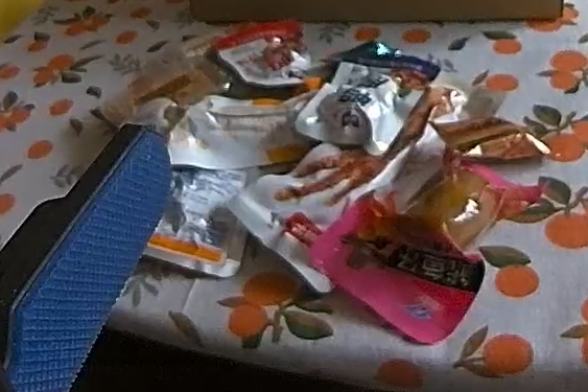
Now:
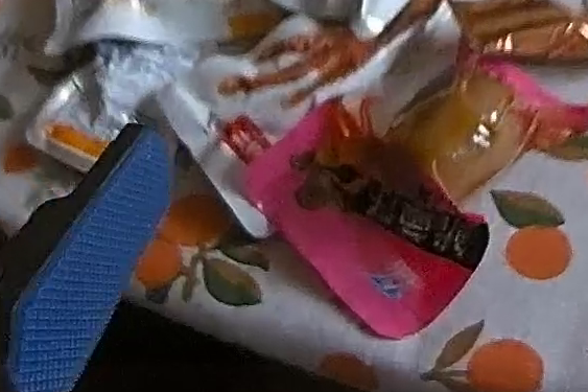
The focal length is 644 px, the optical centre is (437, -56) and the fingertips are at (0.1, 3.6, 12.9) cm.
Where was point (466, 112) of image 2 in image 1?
[459, 193]
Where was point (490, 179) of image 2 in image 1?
[477, 238]
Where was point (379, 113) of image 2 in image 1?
[399, 200]
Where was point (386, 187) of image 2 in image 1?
[411, 247]
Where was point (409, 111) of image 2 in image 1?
[420, 196]
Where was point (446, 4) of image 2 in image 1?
[430, 127]
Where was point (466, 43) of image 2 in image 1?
[449, 151]
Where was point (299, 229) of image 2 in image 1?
[352, 282]
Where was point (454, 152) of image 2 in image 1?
[456, 217]
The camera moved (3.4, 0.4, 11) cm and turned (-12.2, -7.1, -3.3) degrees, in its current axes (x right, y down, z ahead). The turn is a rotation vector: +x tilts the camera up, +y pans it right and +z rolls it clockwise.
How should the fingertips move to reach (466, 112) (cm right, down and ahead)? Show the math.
Same point in image 1: (459, 193)
Lens distortion: too large to triangulate
Depth by eye ≈ 19.9 cm
Right of the camera = (x − centre x) × depth ÷ focal length = (466 − 437) × 19.9 ÷ 644 = 0.9 cm
Down from the camera = (y − centre y) × depth ÷ focal length = (112 − (-56)) × 19.9 ÷ 644 = 5.2 cm
From the fingertips = (right, down, depth) − fingertips = (0.9, 5.2, 19.9) − (0.1, 3.6, 12.9) = (0.8, 1.6, 7.0) cm
If I closed now, would that point be between the fingertips? no
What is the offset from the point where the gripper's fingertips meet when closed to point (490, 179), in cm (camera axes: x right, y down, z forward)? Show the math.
Same point in image 1: (477, 238)
Lens distortion: too large to triangulate
Depth by eye ≈ 19.5 cm
Right of the camera ≈ 1.7 cm
Down from the camera ≈ 7.5 cm
From the fingertips = (right, down, depth) − fingertips = (1.7, 7.5, 19.5) − (0.1, 3.6, 12.9) = (1.6, 3.9, 6.6) cm
If I closed now, would that point be between the fingertips? no
